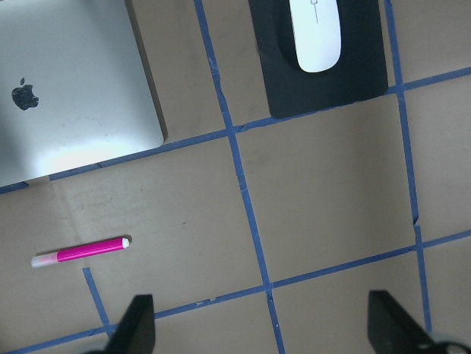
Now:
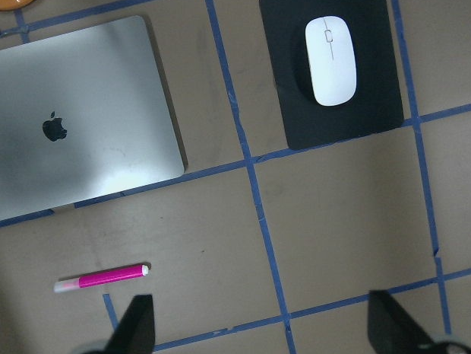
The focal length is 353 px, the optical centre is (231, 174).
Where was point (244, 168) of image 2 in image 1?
[226, 138]
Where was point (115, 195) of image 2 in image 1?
[91, 166]
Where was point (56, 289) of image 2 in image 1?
[34, 264]
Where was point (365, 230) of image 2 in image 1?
[347, 199]
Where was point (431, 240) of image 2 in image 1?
[412, 209]
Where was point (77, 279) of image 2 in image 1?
[55, 254]
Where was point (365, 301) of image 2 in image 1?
[347, 270]
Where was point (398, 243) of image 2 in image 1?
[379, 213]
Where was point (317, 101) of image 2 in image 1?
[301, 67]
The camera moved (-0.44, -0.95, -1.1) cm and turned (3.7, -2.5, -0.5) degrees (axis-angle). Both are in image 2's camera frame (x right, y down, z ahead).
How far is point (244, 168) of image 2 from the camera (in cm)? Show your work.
Same point in image 1: (226, 138)
Lens distortion: small
With the camera's turn undone = (226, 138) rotated by (-3.7, 2.5, 0.5) degrees = (242, 161)
Parallax in y = 161 - 168 = -7 px, too small to triangulate
Depth by eye ≈ 48.1 cm
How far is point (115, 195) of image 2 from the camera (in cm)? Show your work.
Same point in image 1: (91, 166)
Lens distortion: small
With the camera's turn undone = (91, 166) rotated by (-3.7, 2.5, 0.5) degrees = (108, 188)
Parallax in x = 108 - 115 = -7 px, too small to triangulate
Depth by eye ≈ 47.9 cm
